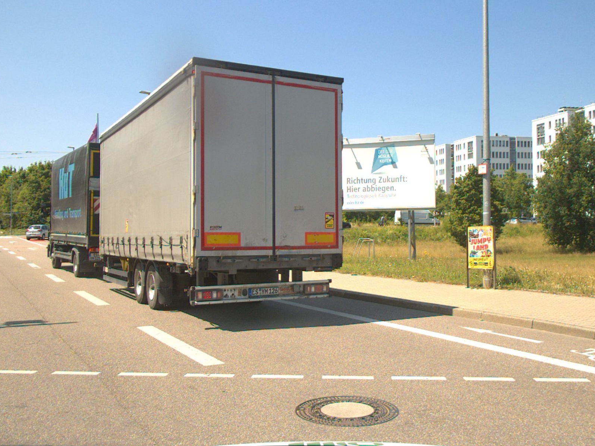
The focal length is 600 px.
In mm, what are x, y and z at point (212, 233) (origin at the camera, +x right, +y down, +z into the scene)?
(-1164, 133, 8286)

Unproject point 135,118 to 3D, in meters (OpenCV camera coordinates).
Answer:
(-3.15, -1.93, 11.71)

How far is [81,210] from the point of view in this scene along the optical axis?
1640cm

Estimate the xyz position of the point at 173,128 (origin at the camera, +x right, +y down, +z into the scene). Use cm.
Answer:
(-198, -144, 962)

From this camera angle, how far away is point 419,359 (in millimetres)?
6816

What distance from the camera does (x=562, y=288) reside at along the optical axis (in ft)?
37.8

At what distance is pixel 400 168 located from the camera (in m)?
34.5

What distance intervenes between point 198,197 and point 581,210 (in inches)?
2312

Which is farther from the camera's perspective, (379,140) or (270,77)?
(379,140)

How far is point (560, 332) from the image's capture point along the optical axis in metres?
8.37

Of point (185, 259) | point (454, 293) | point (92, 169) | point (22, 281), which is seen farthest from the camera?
point (22, 281)

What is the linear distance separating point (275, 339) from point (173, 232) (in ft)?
8.82

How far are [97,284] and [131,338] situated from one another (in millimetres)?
8904

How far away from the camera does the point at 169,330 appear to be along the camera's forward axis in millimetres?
8861

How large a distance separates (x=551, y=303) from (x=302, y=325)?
4.42m

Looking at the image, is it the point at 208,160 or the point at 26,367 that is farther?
the point at 208,160

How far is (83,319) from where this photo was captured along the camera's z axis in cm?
1014

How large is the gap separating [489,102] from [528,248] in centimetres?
5116

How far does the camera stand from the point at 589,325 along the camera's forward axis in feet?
27.1

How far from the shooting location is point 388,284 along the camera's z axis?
14055 mm

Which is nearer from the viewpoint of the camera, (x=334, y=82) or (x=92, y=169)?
(x=334, y=82)

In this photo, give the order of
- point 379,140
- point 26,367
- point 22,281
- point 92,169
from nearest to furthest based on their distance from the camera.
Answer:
point 26,367
point 92,169
point 22,281
point 379,140

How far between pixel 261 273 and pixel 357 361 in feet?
14.2
